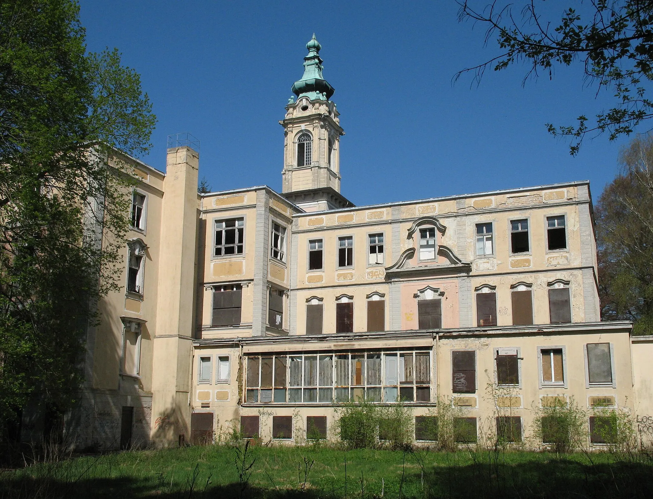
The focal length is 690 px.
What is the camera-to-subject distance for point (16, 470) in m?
19.8

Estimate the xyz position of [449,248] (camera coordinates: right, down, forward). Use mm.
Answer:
(6406, -42, 36156)

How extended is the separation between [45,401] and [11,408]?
5.93 m

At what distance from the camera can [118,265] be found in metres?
32.3

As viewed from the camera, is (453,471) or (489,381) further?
(489,381)

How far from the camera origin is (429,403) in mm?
30328

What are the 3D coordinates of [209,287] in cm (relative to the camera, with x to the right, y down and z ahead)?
(-639, 208, 3784)

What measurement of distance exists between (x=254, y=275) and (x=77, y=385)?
1171cm

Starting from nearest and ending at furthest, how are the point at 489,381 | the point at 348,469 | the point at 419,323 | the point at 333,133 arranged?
the point at 348,469, the point at 489,381, the point at 419,323, the point at 333,133

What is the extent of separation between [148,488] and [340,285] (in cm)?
2314

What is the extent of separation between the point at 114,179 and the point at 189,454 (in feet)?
35.3

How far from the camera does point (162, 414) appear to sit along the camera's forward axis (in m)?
33.1

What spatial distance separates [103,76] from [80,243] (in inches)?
326

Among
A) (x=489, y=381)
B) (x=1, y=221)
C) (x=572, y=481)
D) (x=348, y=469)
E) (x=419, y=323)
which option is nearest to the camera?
(x=572, y=481)

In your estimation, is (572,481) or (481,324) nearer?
(572,481)

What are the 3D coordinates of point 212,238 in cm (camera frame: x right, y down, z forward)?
(-632, -59, 3847)

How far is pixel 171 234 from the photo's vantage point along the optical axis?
1394 inches

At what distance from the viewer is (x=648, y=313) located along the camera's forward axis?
4250 cm

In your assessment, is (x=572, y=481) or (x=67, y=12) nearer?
(x=572, y=481)

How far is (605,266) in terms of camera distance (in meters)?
46.6

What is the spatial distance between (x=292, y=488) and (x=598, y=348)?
58.5 ft

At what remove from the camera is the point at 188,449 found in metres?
28.2

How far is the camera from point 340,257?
39.0m
